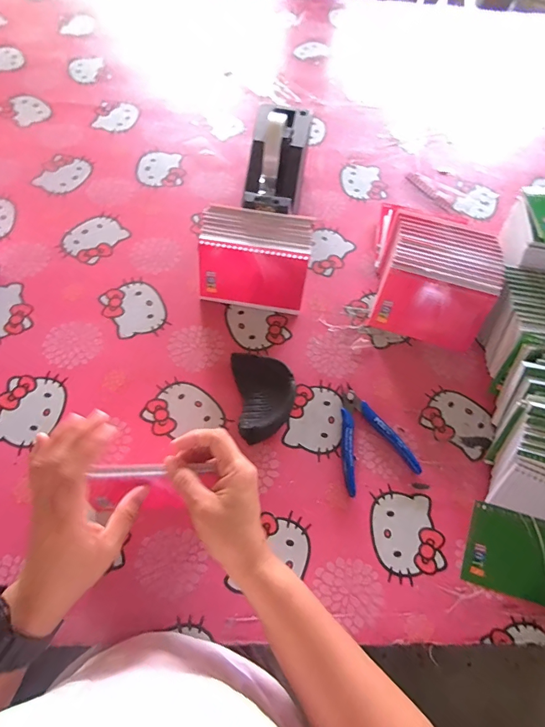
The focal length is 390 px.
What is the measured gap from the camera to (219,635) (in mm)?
356

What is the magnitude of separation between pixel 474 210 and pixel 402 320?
0.263m

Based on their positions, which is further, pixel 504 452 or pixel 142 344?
pixel 142 344

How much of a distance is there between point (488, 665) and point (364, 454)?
111.7 cm

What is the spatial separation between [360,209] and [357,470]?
38.9 cm

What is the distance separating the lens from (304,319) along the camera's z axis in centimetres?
50.2

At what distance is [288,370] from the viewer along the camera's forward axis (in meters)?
0.447

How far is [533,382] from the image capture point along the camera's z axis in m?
0.409

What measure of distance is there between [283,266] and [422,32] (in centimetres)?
80.0

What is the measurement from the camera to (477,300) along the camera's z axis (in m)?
0.459

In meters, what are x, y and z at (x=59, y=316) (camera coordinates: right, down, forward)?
(-0.265, -0.059, 0.482)

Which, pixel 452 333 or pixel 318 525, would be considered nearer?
pixel 318 525

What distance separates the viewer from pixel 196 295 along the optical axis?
1.663ft

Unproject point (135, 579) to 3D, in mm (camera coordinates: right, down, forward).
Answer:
(-131, 206, 371)

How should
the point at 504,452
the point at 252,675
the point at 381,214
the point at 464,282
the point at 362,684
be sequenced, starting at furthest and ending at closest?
1. the point at 381,214
2. the point at 464,282
3. the point at 504,452
4. the point at 252,675
5. the point at 362,684

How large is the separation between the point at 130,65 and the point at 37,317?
544mm

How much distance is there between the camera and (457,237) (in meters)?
0.497

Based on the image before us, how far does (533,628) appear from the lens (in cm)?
37.3

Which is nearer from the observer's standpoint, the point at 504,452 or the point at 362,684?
the point at 362,684

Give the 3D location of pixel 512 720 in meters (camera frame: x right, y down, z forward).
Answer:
(0.639, 0.952, 1.034)

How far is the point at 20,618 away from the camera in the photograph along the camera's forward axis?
0.281 m

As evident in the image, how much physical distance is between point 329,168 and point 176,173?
0.794 feet

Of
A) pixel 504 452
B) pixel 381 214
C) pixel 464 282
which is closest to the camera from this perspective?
pixel 504 452
